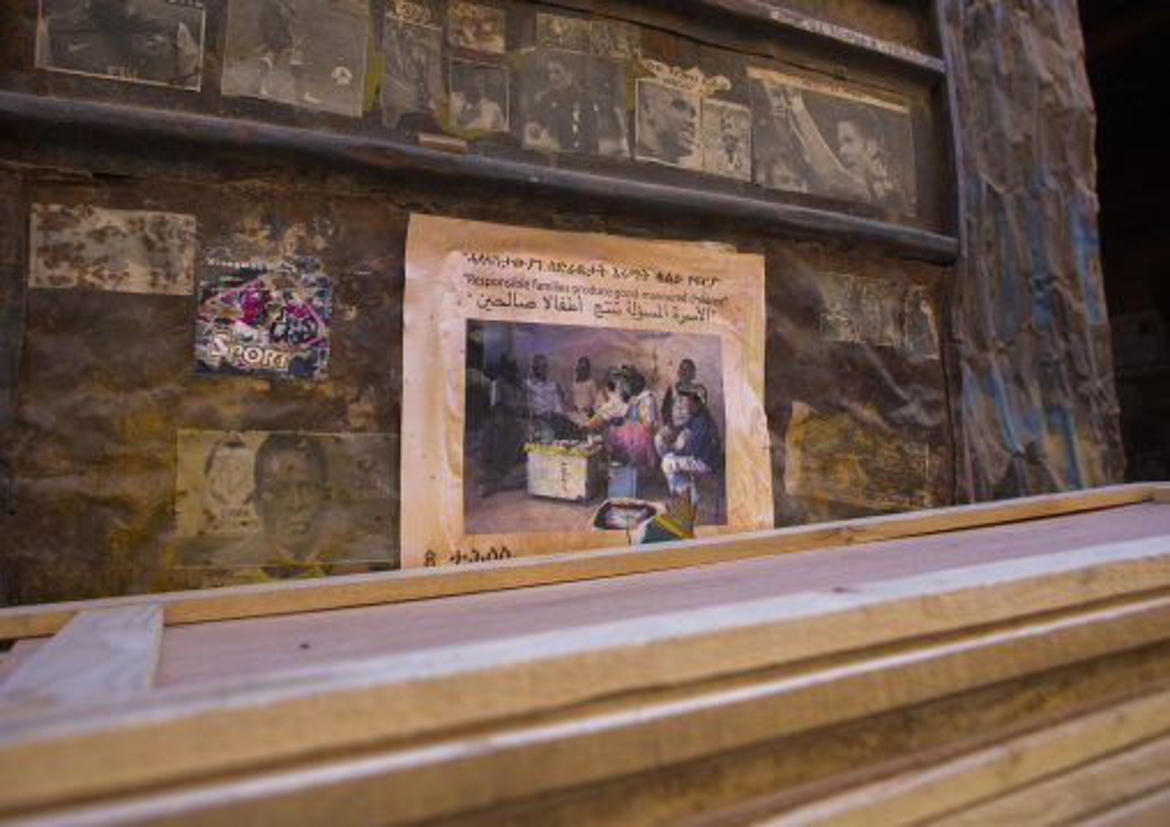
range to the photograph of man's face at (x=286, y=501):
88 cm.
